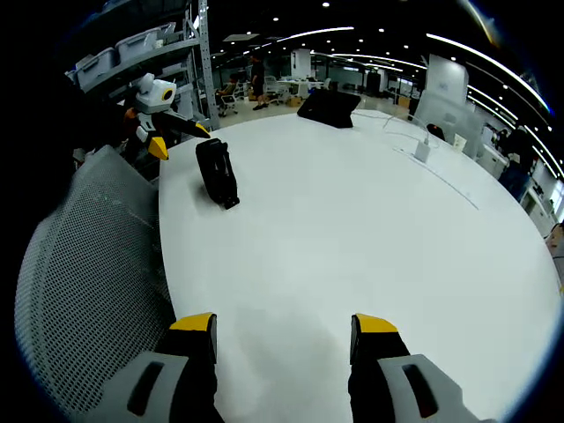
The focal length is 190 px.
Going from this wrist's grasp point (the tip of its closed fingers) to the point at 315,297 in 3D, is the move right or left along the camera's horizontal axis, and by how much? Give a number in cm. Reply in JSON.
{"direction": "right", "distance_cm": 2.7}

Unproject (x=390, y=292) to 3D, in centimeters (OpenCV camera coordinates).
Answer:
(11.4, 7.4, 16.6)

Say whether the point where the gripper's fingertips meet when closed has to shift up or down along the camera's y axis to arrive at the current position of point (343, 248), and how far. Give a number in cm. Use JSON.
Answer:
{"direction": "up", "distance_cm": 3.2}

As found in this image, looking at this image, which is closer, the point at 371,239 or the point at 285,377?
the point at 285,377

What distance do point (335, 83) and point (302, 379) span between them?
5.903 metres

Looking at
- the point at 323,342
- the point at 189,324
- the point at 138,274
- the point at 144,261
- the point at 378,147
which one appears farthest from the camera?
the point at 378,147

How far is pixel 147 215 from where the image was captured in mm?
263

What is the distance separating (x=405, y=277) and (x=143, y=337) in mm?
290

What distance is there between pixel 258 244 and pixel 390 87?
249.73 inches

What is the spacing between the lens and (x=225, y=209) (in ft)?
0.855

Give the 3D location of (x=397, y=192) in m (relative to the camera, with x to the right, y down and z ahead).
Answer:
(0.202, -0.054, 0.287)

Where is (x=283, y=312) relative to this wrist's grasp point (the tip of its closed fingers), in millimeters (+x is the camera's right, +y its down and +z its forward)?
(-5, 21, 34)

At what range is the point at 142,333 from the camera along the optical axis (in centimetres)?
12.0

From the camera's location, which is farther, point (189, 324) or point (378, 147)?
point (378, 147)

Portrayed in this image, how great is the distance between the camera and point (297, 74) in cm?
366.2

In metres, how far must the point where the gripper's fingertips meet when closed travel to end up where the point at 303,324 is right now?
0.042

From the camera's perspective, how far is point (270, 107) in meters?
3.491

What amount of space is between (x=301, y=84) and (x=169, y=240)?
14.968 feet

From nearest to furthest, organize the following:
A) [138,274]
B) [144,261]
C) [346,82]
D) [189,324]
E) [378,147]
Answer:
[189,324], [138,274], [144,261], [378,147], [346,82]

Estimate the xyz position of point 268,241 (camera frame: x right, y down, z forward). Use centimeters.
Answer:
(-1.8, 2.2, 21.8)

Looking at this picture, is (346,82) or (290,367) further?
(346,82)

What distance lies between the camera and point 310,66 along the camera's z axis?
11.775ft

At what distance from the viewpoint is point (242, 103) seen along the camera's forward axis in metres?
3.777

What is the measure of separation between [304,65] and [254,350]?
5.407 m

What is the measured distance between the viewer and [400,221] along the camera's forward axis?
0.778ft

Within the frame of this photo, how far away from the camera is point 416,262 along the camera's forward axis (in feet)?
0.619

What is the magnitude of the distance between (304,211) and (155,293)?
22.5 centimetres
